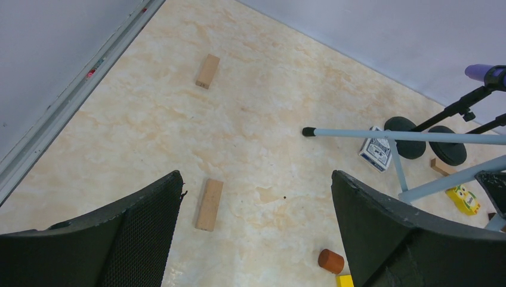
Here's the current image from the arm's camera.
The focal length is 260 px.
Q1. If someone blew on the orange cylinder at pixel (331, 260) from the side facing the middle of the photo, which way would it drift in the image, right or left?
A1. Right.

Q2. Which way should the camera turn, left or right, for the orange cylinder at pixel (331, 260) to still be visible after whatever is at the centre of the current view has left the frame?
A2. Right.

